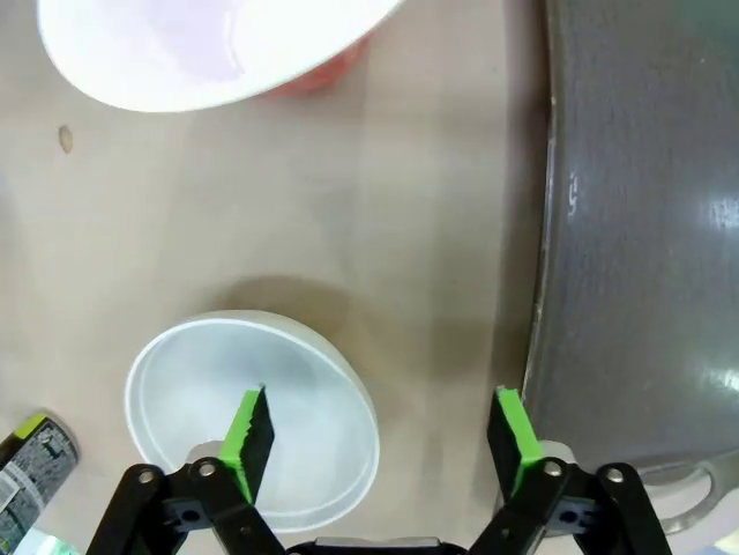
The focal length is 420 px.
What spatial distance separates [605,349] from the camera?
19.3 centimetres

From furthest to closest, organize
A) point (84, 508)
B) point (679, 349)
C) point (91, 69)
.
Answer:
1. point (84, 508)
2. point (679, 349)
3. point (91, 69)

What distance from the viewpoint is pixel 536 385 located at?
198mm

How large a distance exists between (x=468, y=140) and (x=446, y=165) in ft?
0.048

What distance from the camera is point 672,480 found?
0.222m

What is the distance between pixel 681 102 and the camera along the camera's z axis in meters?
0.154

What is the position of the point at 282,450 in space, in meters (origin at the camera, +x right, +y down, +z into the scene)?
(-0.051, 0.090, 0.214)

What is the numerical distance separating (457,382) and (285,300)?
0.305 ft

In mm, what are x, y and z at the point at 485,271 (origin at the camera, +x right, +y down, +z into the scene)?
(50, -7, 185)

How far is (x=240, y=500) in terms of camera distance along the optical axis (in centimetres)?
8.1

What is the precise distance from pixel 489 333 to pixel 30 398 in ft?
1.010

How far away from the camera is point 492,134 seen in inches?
6.59

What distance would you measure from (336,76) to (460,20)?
60 millimetres

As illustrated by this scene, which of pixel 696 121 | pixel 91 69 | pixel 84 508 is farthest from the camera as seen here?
pixel 84 508

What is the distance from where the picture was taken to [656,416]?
207 millimetres

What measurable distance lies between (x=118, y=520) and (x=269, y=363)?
5.19 inches

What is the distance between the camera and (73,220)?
18.2 centimetres

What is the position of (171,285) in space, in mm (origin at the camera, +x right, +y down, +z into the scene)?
(-101, -1, 191)

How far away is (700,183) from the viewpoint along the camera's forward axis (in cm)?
16.5

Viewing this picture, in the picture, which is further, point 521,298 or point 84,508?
point 84,508

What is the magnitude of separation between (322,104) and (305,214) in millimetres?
48

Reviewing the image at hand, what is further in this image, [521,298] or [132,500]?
[521,298]

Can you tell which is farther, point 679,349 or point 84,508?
point 84,508
